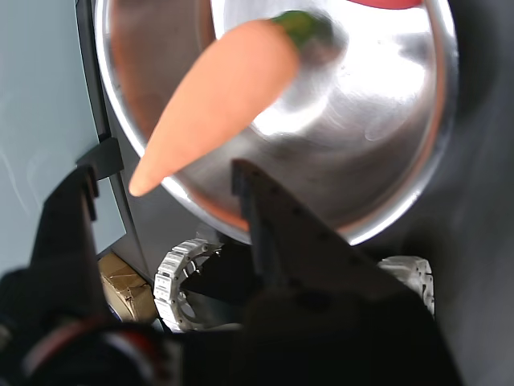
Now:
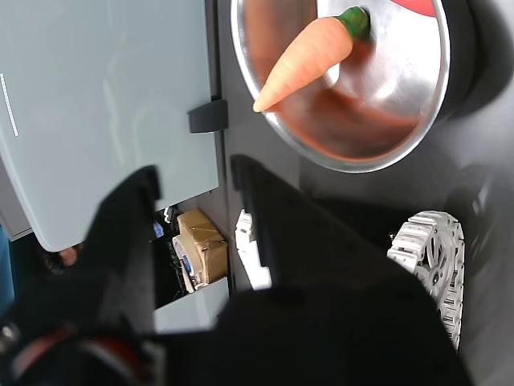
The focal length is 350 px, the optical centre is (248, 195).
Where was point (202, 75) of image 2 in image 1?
[85, 113]
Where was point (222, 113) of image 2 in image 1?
[115, 154]
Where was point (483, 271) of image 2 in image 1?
[458, 304]
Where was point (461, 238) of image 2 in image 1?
[429, 276]
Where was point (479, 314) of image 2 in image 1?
[457, 341]
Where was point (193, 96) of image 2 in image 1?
[78, 140]
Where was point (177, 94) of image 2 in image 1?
[61, 142]
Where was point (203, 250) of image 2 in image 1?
[127, 299]
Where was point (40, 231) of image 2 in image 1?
out of view
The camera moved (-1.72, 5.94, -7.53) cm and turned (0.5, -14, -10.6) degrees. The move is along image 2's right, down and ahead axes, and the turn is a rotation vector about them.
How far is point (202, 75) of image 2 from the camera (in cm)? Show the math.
Same point in image 1: (85, 113)
Lens distortion: too large to triangulate
Depth by eye ~ 54.4 cm
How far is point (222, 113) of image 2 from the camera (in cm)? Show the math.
Same point in image 1: (115, 154)
Lens distortion: too large to triangulate
Depth by eye ~ 57.1 cm
